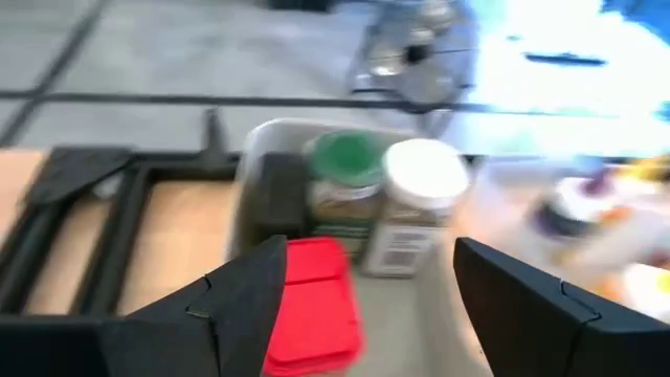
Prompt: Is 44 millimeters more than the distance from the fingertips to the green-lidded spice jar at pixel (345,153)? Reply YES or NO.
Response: NO.

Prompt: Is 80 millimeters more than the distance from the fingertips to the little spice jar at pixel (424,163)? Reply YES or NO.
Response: NO.

